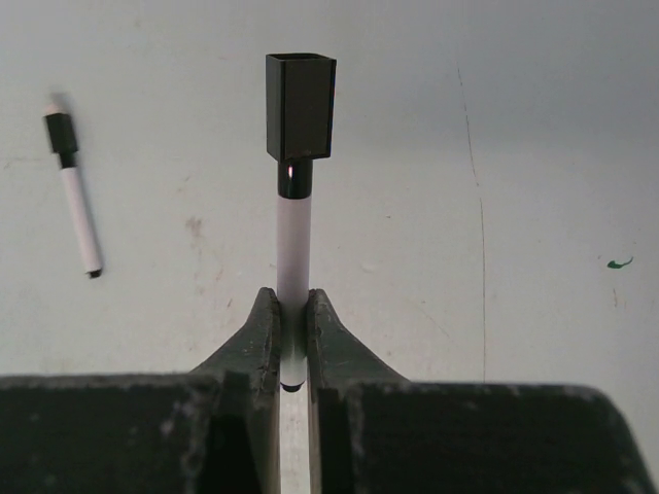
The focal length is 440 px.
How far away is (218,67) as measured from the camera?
0.255 meters

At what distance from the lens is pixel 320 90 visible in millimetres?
101

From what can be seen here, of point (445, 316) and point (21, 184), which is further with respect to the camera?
point (21, 184)

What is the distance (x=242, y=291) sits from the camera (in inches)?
10.66

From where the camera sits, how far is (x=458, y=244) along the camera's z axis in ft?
0.830

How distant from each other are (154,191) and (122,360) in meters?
0.116

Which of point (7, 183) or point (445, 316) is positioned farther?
point (7, 183)

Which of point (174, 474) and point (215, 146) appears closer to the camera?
point (174, 474)

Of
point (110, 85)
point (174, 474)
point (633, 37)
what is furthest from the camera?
point (110, 85)

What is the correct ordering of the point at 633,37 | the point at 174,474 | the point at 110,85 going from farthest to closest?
1. the point at 110,85
2. the point at 633,37
3. the point at 174,474

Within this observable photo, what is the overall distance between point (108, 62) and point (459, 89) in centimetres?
20.8

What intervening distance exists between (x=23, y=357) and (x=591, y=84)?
0.390 metres

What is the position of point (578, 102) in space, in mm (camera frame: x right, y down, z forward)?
(128, -75, 237)

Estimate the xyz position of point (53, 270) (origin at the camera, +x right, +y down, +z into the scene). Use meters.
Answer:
(-0.186, 0.016, 0.284)

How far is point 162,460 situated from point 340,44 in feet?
0.823

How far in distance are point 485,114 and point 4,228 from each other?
1.026 feet

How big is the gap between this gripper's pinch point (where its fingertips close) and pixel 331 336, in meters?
0.049

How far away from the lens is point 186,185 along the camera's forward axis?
266mm

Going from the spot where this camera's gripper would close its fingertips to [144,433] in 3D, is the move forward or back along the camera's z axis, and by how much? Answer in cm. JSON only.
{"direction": "back", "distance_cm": 11.7}

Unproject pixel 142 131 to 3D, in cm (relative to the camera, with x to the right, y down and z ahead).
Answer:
(-11.5, -7.1, 26.5)

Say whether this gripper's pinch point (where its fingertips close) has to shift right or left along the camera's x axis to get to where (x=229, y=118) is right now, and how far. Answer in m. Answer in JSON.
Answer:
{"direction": "left", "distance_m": 0.048}

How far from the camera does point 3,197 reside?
282 millimetres

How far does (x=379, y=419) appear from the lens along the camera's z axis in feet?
0.118

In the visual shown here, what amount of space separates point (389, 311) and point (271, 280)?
2.85 inches

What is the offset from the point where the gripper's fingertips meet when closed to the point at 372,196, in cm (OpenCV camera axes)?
(3.5, -4.7, 10.6)

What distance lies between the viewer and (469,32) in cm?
23.9

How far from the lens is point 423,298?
0.849 ft
